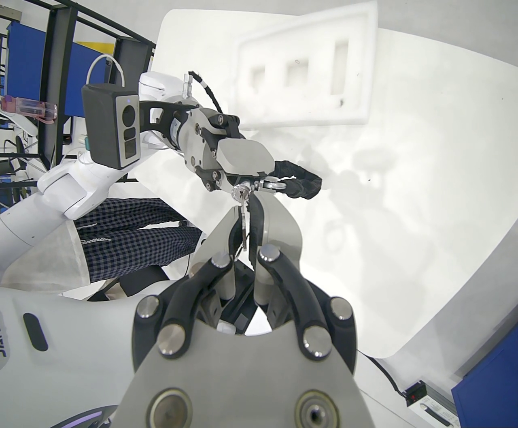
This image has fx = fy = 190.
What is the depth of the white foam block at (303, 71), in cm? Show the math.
Actual size ≈ 22.3 cm
Edge pixels: (301, 15), (306, 125)
Size in pixels = √((306 - 301)² + (125 - 15)²) = 110 px
Depth = focal length · actual size / size in pixels = 190 · 22.3 / 110 = 38.5 cm
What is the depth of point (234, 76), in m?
0.462
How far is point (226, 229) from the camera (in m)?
0.108
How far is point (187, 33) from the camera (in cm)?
55.9
